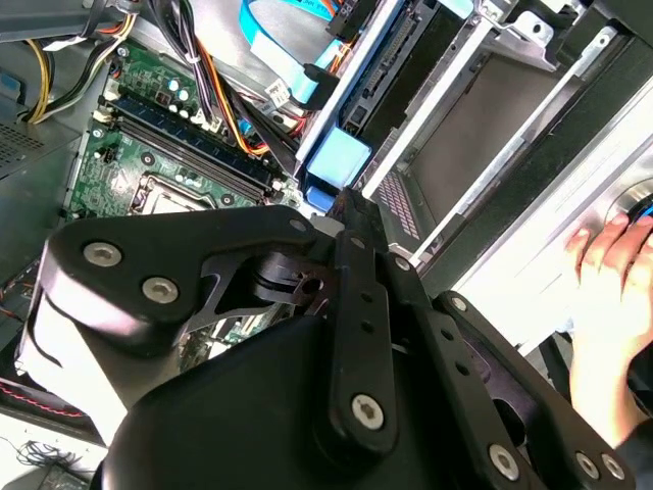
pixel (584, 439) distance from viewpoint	0.085 metres
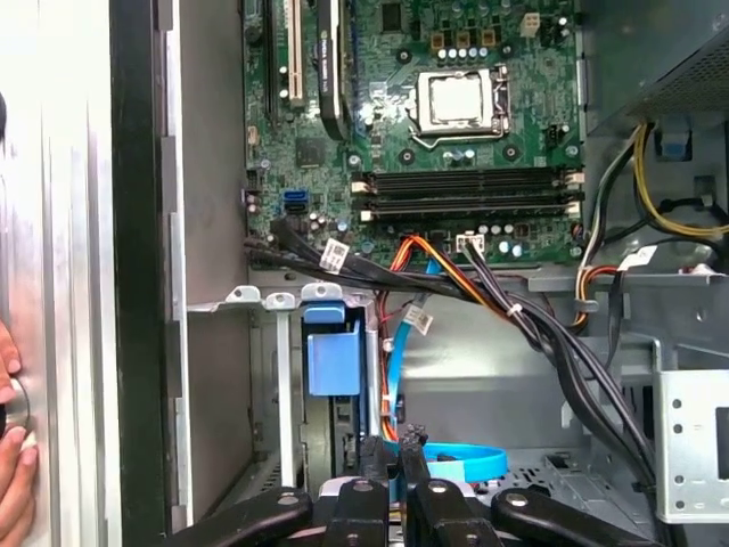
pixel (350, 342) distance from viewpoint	0.191 metres
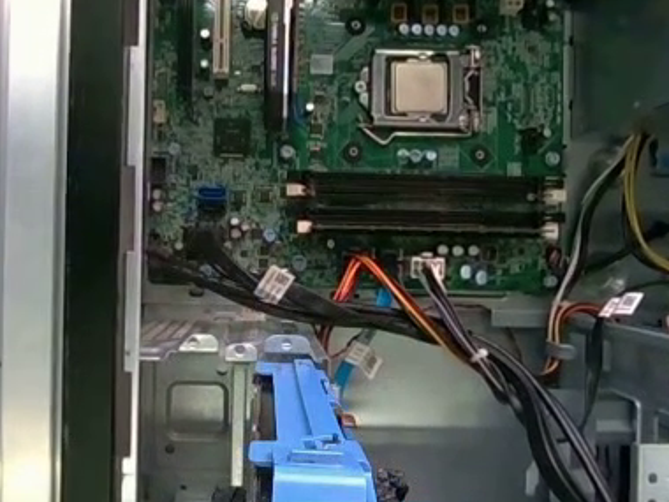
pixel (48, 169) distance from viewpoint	0.410 metres
